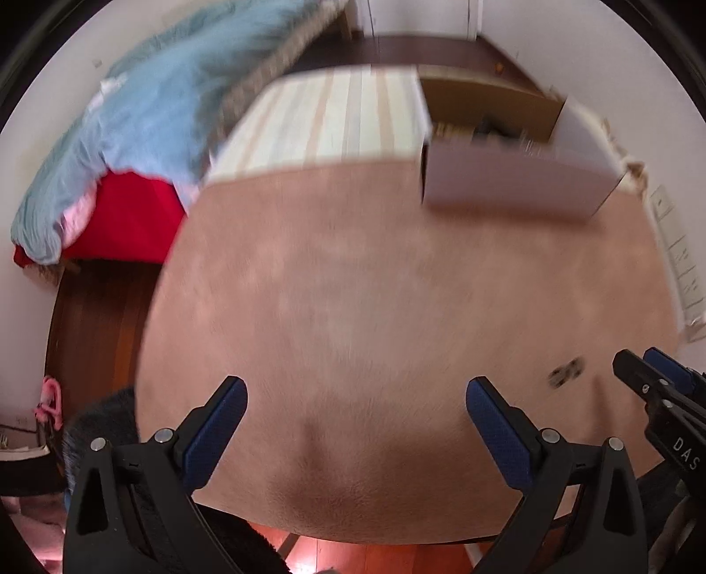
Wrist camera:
Tell me which of point column 155, row 339 and point column 385, row 105 is more distant from the lens. Tell me briefly. Looks like point column 385, row 105.
Point column 402, row 106 vs point column 456, row 472: is the first one nearer the camera? No.
Is the distance from the camera to point column 295, row 501 smaller than the distance from the camera to point column 214, row 230? Yes.
the depth at point column 443, row 254? (Unit: m) Answer in a sentence. The depth is 0.189 metres.
What is the Euclidean distance between point column 385, row 105 and point column 295, row 501? (Unit: m) Tell me briefly. roughly 0.398 metres
